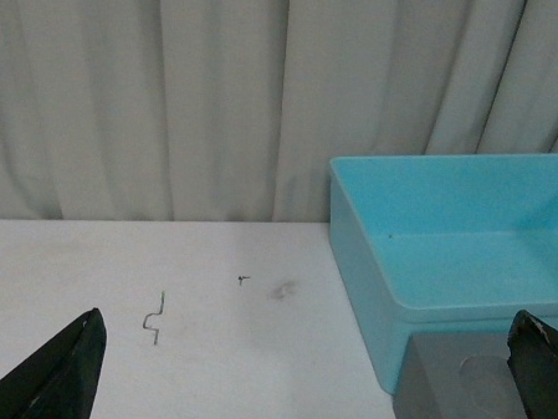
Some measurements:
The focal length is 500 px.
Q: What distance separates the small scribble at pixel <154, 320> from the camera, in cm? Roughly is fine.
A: 46 centimeters or so.
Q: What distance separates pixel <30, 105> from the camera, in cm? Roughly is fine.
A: 51 centimeters or so.
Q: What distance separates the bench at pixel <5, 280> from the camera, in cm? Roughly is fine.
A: 50 centimeters or so.
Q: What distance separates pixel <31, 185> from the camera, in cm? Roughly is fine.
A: 57 centimeters or so.
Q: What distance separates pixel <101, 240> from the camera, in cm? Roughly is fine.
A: 56 centimeters or so.
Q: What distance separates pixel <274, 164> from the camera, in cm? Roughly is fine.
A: 56 centimeters or so.
